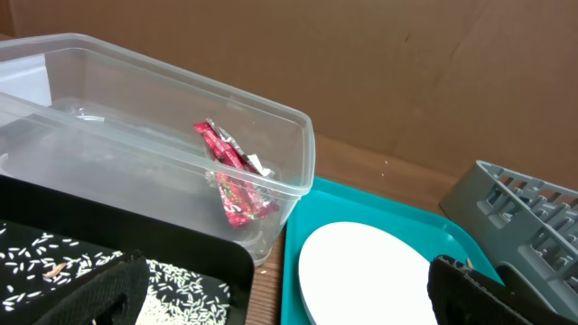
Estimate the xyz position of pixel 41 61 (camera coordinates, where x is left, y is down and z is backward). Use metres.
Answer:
(0.271, -0.110, -0.315)

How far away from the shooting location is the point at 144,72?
1.218 feet

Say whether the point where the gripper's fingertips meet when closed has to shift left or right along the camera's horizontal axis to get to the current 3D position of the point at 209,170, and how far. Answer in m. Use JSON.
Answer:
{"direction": "left", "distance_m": 0.062}

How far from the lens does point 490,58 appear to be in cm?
55.6

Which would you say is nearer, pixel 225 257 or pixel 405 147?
pixel 225 257

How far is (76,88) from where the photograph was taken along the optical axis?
37.5 cm

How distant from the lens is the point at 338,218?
404 mm

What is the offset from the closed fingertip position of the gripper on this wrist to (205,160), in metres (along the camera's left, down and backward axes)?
(0.065, -0.036, -0.134)

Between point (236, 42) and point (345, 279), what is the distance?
17.57 inches

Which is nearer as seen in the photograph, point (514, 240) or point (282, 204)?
point (282, 204)

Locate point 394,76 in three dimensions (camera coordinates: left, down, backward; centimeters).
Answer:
(-20.4, -17.1, -57.3)

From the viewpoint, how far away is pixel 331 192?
0.445 m

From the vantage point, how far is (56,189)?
25.8cm

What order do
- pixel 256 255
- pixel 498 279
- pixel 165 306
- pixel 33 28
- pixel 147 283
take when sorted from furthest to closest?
pixel 33 28 → pixel 498 279 → pixel 256 255 → pixel 165 306 → pixel 147 283

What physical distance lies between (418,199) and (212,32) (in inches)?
19.06

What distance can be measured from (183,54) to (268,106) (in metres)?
0.274

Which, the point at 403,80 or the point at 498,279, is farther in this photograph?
the point at 403,80

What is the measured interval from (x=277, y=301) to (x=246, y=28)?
1.497 ft

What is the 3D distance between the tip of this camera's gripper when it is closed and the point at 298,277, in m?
0.216

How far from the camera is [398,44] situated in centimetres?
54.1

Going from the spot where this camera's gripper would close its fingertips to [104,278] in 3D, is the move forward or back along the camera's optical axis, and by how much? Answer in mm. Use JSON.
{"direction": "back", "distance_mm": 22}

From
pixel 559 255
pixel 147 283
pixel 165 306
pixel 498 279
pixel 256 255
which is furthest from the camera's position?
pixel 498 279

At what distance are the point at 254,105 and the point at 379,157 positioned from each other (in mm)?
356

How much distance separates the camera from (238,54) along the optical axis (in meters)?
0.551

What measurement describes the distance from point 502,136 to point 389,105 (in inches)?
10.88

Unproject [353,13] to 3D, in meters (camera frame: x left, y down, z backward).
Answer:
(-0.112, -0.265, -0.514)

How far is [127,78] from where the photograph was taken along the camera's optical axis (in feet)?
1.231
